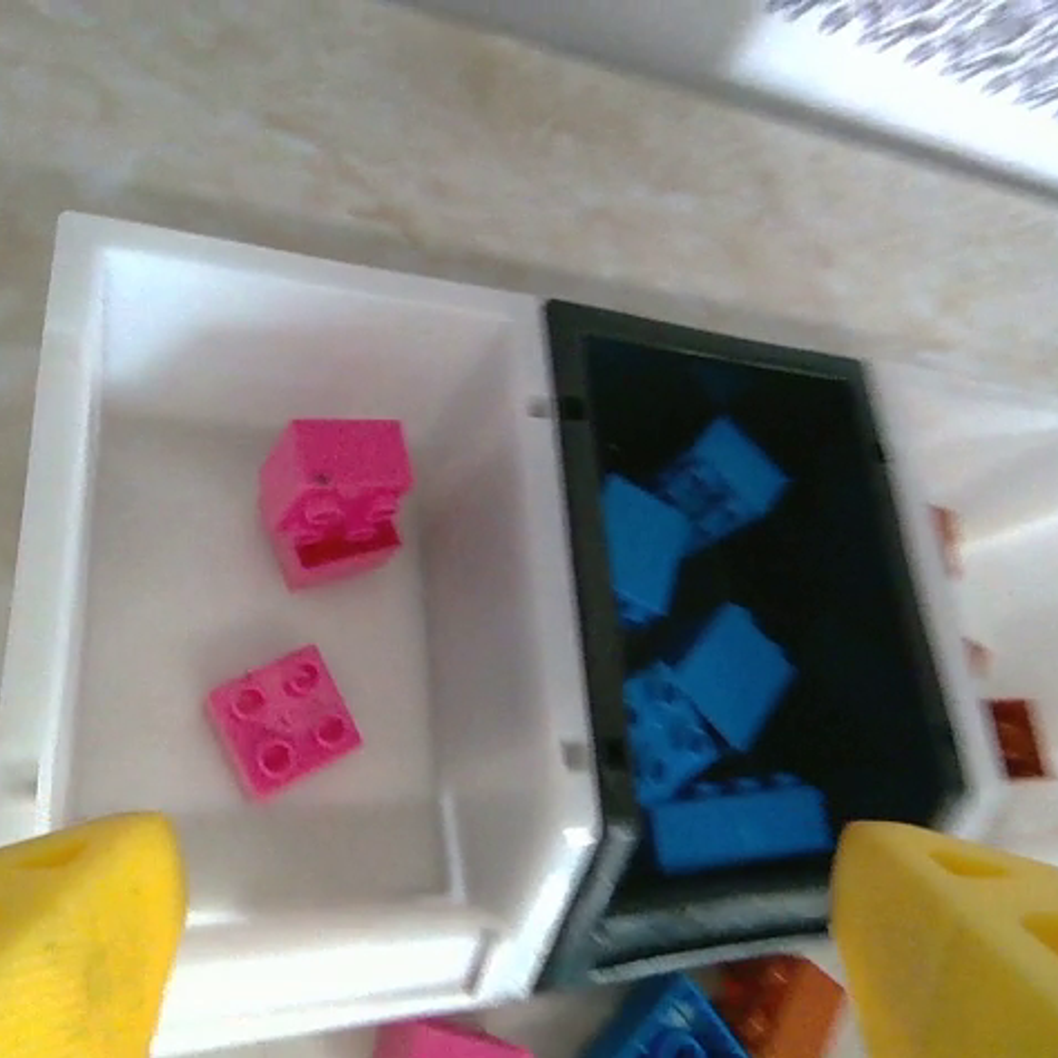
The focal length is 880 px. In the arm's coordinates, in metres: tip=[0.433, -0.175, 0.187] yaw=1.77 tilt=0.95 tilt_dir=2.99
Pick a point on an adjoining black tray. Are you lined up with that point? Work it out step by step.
Adjoining black tray: pixel (579, 559)
Going straight down, the gripper lands at: (228, 900)
Error right in the image: about 0.061 m
Error up in the image: about 0.079 m
Image right, in the arm's axes = (cos(yaw), sin(yaw)) = (cos(1.77), sin(1.77)) = (-0.198, 0.980)
Image up, in the arm's axes = (-sin(yaw), cos(yaw)) = (-0.980, -0.198)
Move = error right * image right + error up * image up = 0.061 * (-0.198, 0.980) + 0.079 * (-0.980, -0.198) = (-0.089, 0.044) m
Target = tip + move = (0.433, -0.175) + (-0.089, 0.044) = (0.344, -0.131) m
Length of the move = sqrt((-0.089)^2 + 0.044^2) = 0.099 m
Lined up (within 0.02 m)? 0.099 >= 0.02, so no
